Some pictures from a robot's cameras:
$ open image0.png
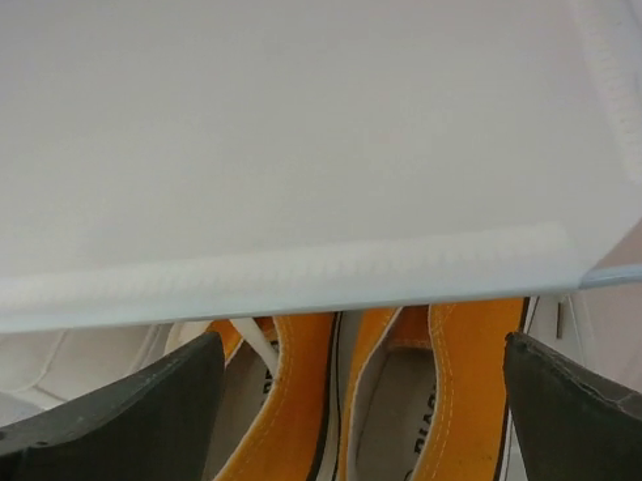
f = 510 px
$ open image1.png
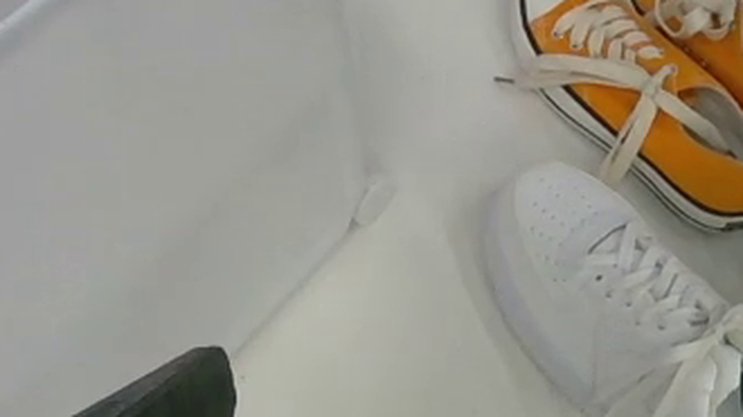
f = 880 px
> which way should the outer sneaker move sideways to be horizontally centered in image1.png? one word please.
left
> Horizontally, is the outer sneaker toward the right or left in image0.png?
right
